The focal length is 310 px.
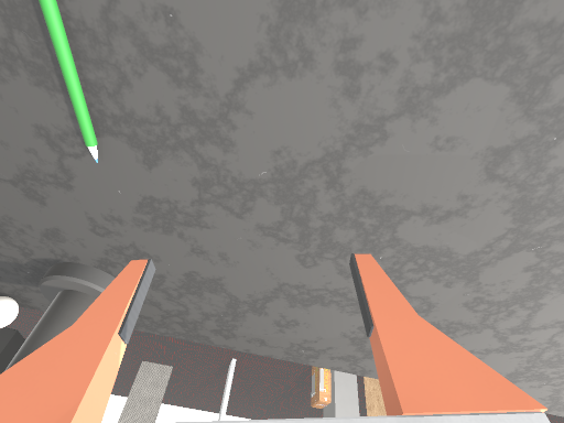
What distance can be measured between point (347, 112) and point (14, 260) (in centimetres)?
38.4

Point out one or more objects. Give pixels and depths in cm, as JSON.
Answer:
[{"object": "pen", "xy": [69, 72], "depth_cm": 17.7}]

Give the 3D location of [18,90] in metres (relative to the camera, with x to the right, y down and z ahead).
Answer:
(-0.168, -0.077, 0.196)

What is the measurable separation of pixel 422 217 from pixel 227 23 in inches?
7.39

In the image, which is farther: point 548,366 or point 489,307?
point 548,366

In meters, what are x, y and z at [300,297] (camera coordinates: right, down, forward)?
(0.020, 0.094, 0.336)

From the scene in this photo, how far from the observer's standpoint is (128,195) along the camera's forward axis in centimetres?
25.2

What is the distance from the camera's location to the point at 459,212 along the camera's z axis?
230 mm

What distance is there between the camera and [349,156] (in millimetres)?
206

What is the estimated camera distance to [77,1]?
15.8 cm

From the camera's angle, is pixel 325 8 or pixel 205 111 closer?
pixel 325 8

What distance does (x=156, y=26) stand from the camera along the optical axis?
0.162 meters

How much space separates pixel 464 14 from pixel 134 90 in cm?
18.3

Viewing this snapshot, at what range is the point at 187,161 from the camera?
8.73 inches

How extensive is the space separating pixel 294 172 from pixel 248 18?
0.322 feet

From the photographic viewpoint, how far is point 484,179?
20.8 centimetres

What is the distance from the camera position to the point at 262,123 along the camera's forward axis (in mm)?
196

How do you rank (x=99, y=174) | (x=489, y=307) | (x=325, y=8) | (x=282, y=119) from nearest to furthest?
(x=325, y=8), (x=282, y=119), (x=99, y=174), (x=489, y=307)
